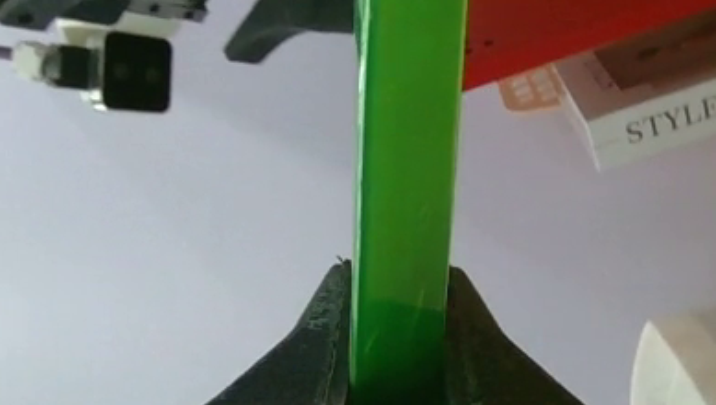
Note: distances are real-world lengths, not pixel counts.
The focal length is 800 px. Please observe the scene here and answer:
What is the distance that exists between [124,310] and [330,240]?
0.792 feet

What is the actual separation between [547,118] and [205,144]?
38.0 cm

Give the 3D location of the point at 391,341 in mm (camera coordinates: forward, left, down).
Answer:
(98, -4, 17)

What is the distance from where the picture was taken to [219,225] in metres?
0.880

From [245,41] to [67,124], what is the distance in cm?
61.8

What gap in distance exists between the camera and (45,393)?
88.8 centimetres

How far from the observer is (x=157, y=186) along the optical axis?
90.9 centimetres

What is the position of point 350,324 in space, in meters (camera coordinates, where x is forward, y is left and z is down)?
(0.105, 0.001, 0.016)

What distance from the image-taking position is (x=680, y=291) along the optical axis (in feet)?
2.317

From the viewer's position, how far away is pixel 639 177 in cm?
74.5

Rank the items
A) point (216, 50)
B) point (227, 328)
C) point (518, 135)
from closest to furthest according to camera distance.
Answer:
point (518, 135) → point (227, 328) → point (216, 50)

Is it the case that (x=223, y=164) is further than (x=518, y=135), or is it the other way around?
(x=223, y=164)

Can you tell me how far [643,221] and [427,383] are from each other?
68.5 centimetres

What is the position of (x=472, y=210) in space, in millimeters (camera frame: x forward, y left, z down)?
(780, -113, 8)

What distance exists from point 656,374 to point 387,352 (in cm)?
50.1

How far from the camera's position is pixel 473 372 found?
93mm

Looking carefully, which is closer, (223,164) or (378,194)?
(378,194)

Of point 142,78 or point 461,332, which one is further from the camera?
point 142,78

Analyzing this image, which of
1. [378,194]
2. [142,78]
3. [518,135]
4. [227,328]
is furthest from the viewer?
[227,328]

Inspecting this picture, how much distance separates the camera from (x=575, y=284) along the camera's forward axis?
0.733 meters

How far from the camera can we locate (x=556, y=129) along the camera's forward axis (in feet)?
2.560

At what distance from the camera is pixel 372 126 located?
91mm

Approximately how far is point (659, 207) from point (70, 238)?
63.8cm
